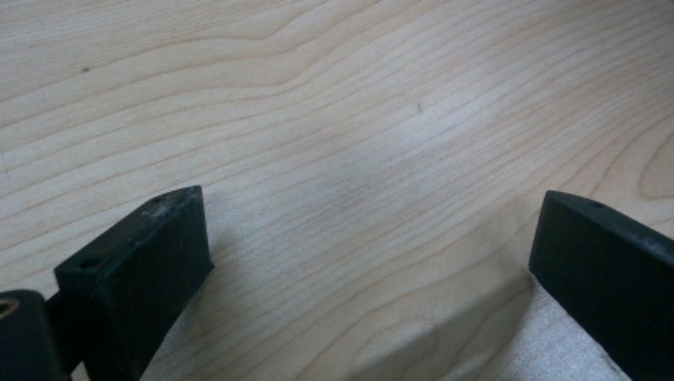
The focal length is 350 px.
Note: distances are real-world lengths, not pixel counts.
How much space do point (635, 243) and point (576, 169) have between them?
0.061m

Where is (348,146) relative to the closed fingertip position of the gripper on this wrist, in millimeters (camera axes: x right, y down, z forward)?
(-6, -22, 1)

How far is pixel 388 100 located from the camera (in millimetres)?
124

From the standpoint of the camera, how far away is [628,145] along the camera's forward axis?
0.389ft

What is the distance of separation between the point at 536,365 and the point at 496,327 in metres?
0.013

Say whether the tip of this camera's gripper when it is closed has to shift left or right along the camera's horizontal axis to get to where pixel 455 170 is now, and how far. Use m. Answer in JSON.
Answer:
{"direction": "right", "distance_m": 0.029}

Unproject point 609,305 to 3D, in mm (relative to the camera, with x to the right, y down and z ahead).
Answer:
(53, 22, 67)

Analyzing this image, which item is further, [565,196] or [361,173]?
[361,173]

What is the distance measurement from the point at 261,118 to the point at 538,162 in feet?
0.310

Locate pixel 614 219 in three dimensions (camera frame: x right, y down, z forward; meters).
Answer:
(0.055, 0.006, 0.068)

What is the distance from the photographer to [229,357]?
0.086 meters

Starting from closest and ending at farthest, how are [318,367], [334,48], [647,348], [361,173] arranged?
1. [647,348]
2. [318,367]
3. [361,173]
4. [334,48]

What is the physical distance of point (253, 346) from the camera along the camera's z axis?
0.088 meters

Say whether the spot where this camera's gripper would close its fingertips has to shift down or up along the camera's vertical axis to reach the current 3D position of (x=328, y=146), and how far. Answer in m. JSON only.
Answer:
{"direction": "up", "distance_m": 0.022}

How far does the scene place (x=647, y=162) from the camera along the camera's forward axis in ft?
0.379

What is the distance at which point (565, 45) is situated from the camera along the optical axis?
0.456ft

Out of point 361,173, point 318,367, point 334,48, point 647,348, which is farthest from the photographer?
point 334,48

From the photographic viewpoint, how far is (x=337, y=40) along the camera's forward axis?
136 millimetres

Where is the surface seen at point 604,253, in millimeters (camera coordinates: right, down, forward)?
(52, 12, 67)

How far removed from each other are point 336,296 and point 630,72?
143mm

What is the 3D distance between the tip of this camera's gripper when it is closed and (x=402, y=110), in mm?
39

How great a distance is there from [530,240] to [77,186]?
0.139 meters

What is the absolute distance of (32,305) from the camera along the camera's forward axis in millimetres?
53

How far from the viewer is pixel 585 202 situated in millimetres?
76

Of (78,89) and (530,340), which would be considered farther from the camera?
(78,89)

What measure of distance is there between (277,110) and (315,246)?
51mm

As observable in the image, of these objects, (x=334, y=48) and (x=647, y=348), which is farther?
(x=334, y=48)
